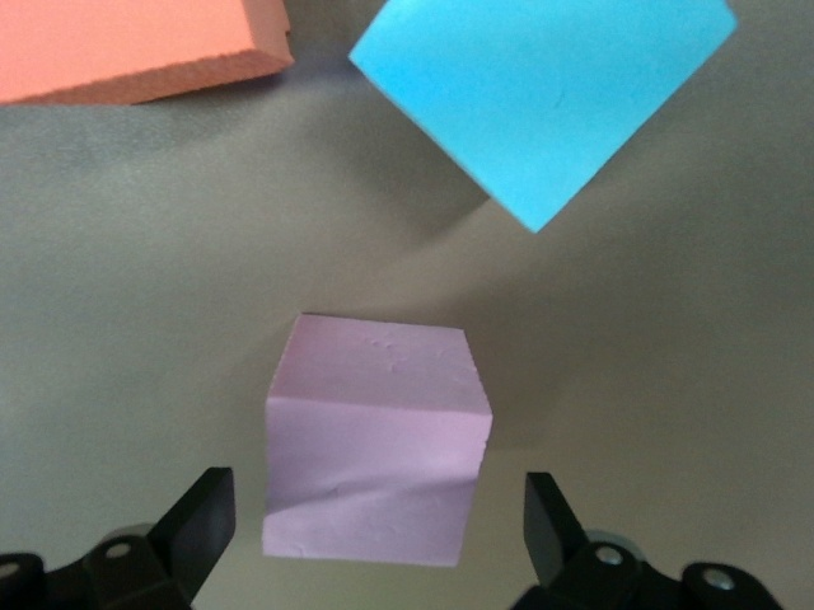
In a left-right flipped copy of this picture, which side would the light blue block @ (529, 89) be on relative to the pink block @ (379, 413), right or left?
Answer:
left
If a pointer landed on the light blue block @ (529, 89) when it was meant for the pink block @ (379, 413), which direction would correct it, left or right?
Answer:
left
